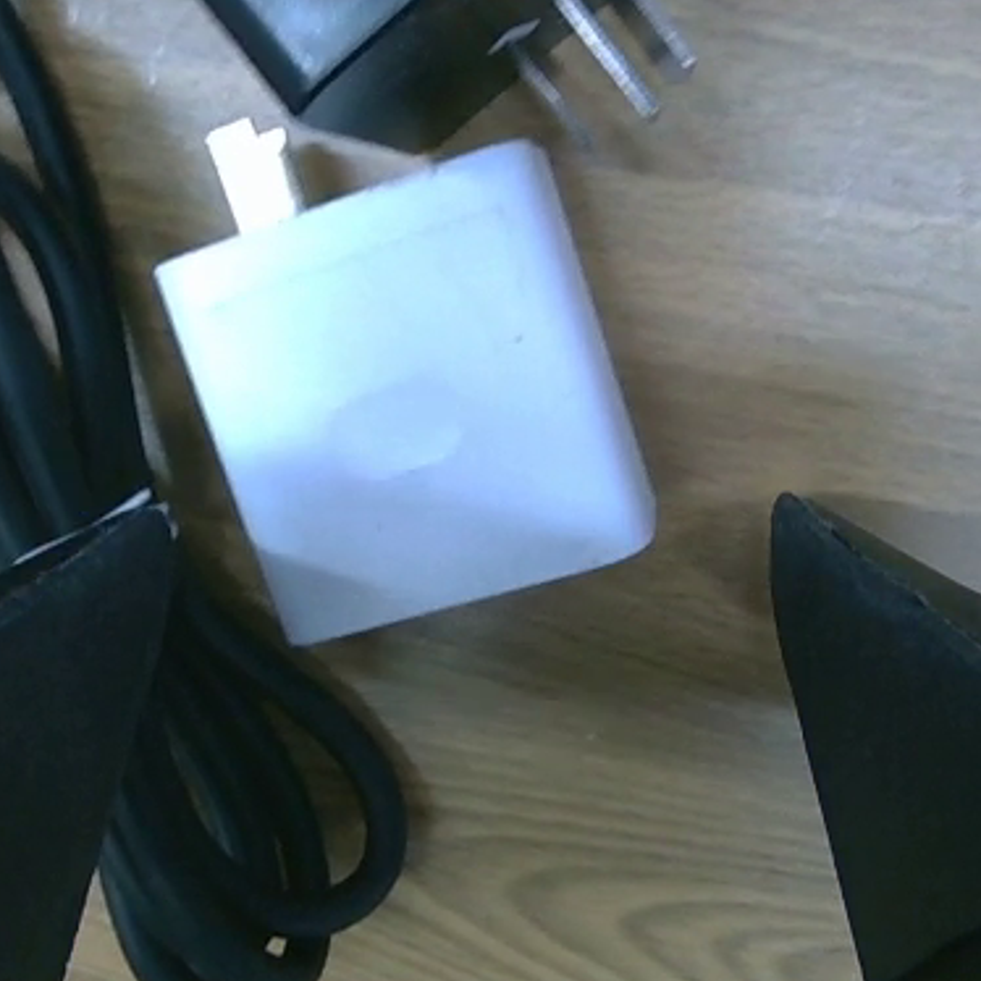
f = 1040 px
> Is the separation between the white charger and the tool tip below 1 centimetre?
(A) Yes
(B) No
B
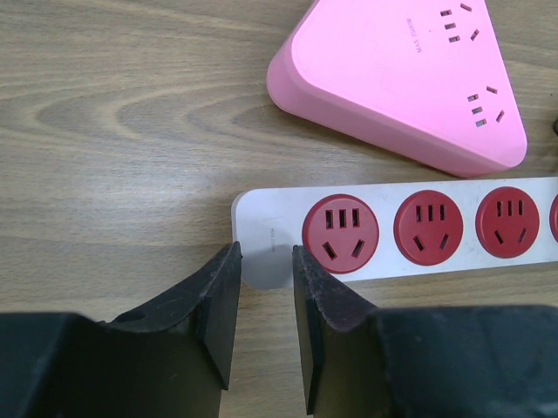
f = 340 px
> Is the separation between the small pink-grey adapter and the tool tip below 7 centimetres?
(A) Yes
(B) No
B
